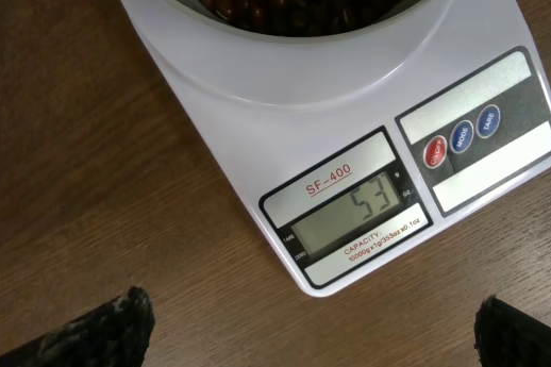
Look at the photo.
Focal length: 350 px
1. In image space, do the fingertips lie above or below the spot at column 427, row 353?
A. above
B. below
A
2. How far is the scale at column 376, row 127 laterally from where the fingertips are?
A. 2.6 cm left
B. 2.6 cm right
B
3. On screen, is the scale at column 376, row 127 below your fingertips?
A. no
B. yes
A
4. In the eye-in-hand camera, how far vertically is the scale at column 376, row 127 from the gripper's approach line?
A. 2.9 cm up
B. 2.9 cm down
A
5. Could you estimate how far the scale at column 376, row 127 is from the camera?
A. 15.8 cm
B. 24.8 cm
A
